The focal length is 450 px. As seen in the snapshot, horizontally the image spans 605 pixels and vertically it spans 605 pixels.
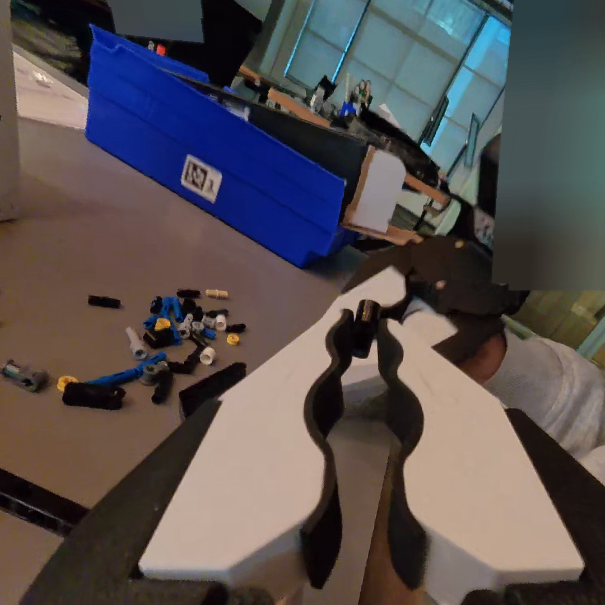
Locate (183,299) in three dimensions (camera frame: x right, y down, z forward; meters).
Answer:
(-0.078, 0.001, 0.328)

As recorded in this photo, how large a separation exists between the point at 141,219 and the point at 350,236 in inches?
9.25

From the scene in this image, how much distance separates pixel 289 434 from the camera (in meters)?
0.086

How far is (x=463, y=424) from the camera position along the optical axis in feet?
0.273

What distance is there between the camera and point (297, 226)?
0.480 metres

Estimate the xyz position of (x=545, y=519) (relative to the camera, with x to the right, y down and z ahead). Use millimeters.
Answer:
(38, 34, 62)

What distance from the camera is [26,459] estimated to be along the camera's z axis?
178mm

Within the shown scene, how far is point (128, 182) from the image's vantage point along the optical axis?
48.4 centimetres

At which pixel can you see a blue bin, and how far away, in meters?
(214, 167), 0.493 meters

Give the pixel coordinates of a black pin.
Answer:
(362, 318)

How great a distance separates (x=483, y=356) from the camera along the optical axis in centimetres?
29.8

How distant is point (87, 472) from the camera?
18.2 centimetres

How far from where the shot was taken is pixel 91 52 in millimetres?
504

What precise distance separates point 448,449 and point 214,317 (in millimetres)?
258

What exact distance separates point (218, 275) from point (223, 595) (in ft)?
1.122
